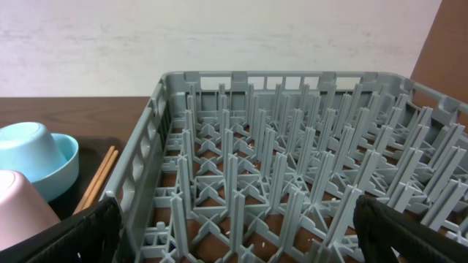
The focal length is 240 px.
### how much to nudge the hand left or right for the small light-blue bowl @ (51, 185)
About 220 mm to the left.

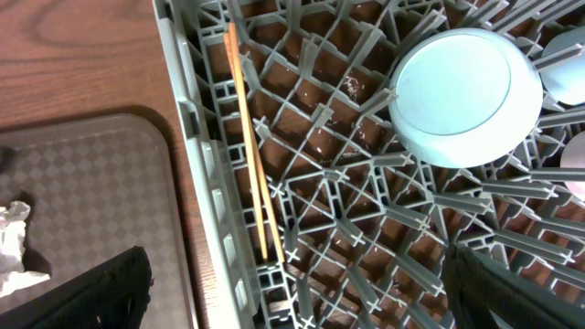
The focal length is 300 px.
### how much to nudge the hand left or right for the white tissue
About 279 mm to the left.

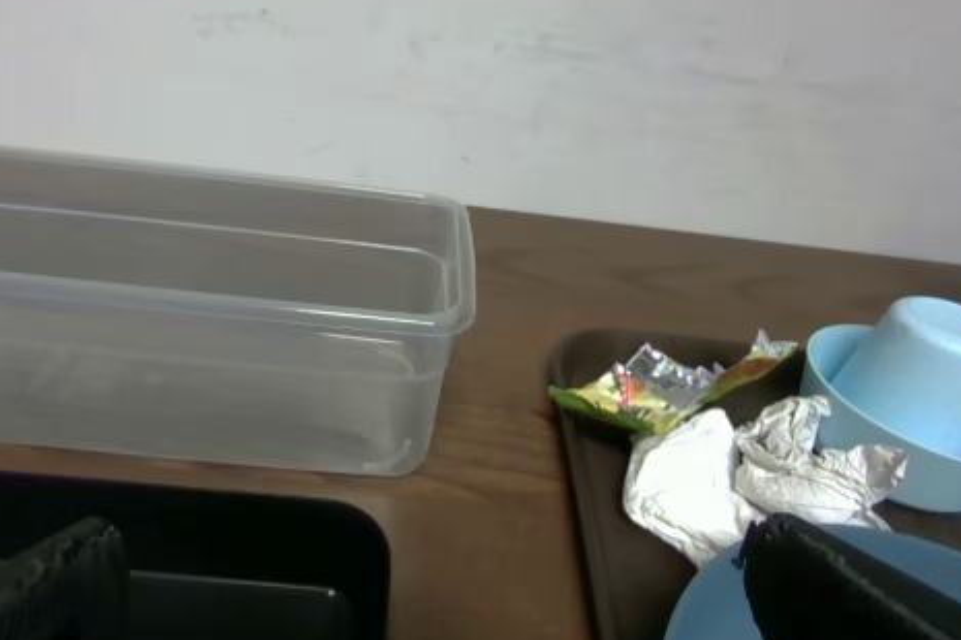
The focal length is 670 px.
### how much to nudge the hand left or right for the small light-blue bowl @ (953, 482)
About 252 mm to the right.

